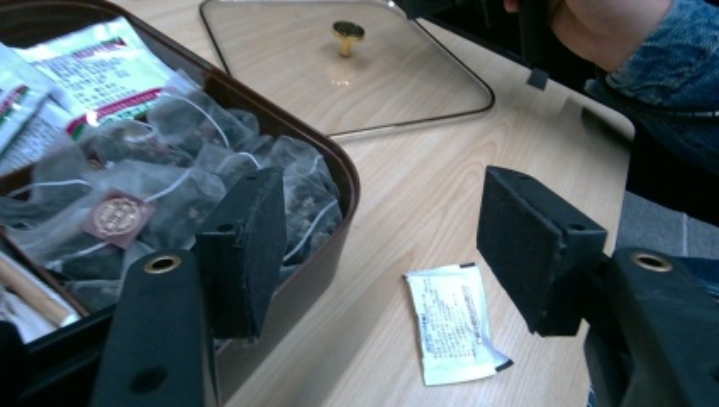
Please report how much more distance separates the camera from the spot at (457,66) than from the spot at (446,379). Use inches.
8.8 in
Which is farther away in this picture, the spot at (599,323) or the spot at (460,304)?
the spot at (460,304)
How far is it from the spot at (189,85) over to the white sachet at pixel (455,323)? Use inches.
8.0 in
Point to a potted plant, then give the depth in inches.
No potted plant in view, so I can't say.
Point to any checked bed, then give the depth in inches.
I can't see the checked bed here.
